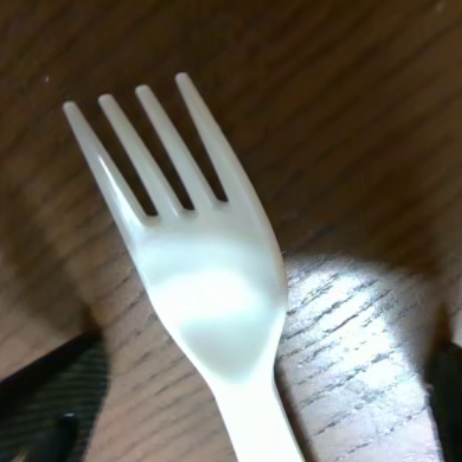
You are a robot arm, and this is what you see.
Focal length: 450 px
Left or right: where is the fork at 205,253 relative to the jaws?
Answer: Left, no doubt.
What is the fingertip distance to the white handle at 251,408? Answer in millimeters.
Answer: Something like 8 millimeters.
